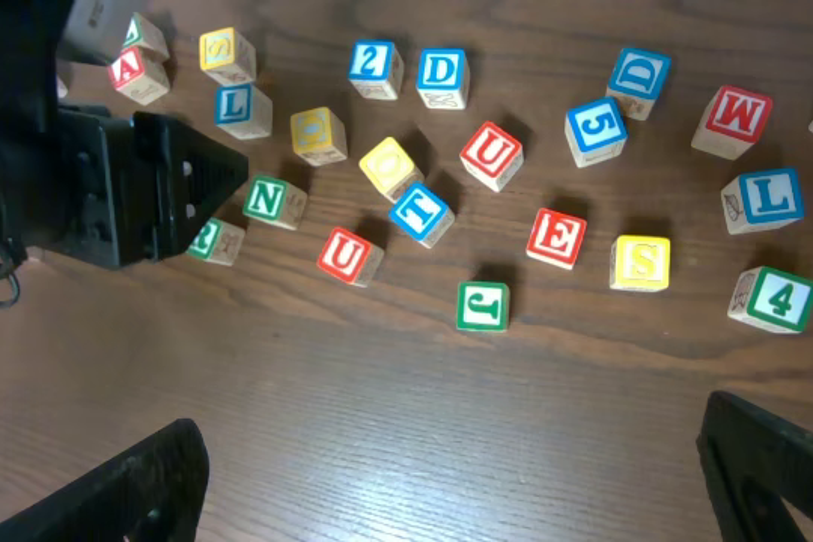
1. Scanning the photo from right to left, which object comes up first: the red-faced cube at pixel (557, 232) or the green-faced cube at pixel (771, 301)?
(1) the green-faced cube (2) the red-faced cube
(1) the green-faced cube
2. If every pixel's x is replaced by the image width minus x, which side of the red-faced cube at pixel (557, 232) does the green-faced cube at pixel (771, 301) land on, left or right?
(1) left (2) right
(1) left
3. If the yellow cube at pixel (639, 253) were knocked straight sideways toward the farther of the photo's left and right edges, which edge would it head for, left or right?
(1) right (2) left
(2) left
4. Would cropping away the left half of this picture keep the yellow cube at pixel (639, 253) in view?
(1) yes (2) no
(1) yes
